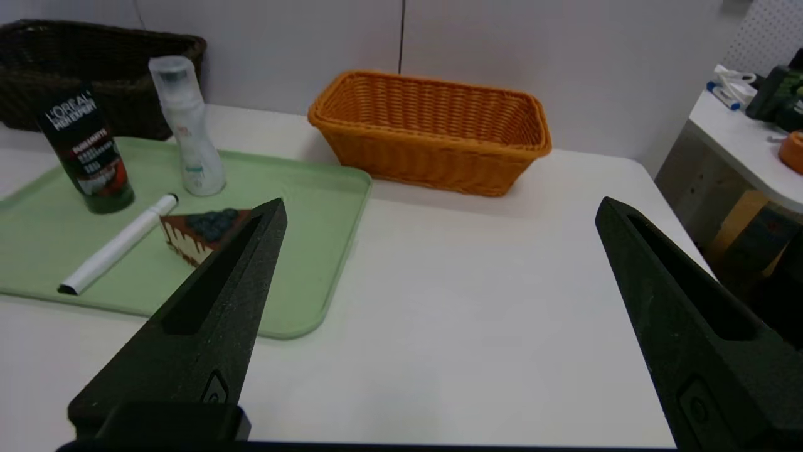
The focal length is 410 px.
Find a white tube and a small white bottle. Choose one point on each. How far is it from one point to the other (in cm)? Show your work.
White tube: pixel (121, 243), depth ≈ 39.2 cm
Small white bottle: pixel (171, 69), depth ≈ 38.7 cm
Offset across the image ≈ 17.5 cm
Depth offset = 39.2 − 38.7 = 0.5 cm
Total distance = √(offset across the image² + depth offset²) = √(17.5² + 0.5²) = 17.5 cm
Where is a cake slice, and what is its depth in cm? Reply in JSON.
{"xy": [196, 231], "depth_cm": 36.3}
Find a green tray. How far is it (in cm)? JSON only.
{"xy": [54, 234], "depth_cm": 41.3}
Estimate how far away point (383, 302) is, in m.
0.382
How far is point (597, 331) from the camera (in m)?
0.375
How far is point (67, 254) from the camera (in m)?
0.394
